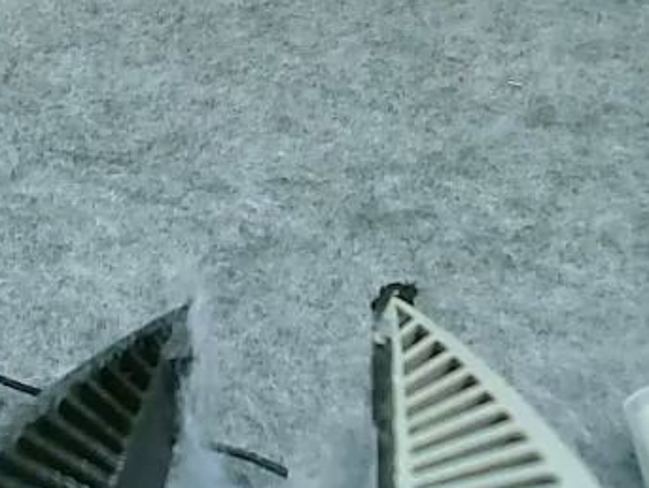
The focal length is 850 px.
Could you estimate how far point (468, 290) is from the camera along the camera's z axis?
0.587 ft

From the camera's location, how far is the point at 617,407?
6.52 inches

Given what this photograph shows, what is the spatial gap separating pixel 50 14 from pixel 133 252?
0.084 meters

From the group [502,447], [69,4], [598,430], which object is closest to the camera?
[502,447]

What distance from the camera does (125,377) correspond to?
0.119 meters

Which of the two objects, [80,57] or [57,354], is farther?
[80,57]

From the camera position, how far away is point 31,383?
176 millimetres

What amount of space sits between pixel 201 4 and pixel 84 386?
0.140m

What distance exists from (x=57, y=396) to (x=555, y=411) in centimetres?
9.6

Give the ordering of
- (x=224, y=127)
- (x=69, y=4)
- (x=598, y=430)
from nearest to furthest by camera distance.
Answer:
1. (x=598, y=430)
2. (x=224, y=127)
3. (x=69, y=4)

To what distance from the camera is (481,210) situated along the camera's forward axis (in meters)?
0.188

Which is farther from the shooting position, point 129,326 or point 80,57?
point 80,57

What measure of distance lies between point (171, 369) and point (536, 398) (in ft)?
0.247

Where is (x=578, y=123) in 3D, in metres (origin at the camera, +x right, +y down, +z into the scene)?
(0.055, -0.027, 0.197)

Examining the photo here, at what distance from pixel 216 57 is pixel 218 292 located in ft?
0.219

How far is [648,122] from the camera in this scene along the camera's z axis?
0.196 meters

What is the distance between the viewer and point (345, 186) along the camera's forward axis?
194 mm

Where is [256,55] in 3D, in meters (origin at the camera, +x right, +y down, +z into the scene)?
(-0.017, -0.048, 0.215)

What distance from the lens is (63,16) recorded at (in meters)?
0.228

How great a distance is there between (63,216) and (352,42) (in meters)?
0.083

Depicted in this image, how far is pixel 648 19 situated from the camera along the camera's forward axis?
210 millimetres

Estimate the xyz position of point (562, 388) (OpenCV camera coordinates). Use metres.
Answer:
(0.044, 0.027, 0.168)

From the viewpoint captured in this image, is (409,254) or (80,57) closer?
(409,254)
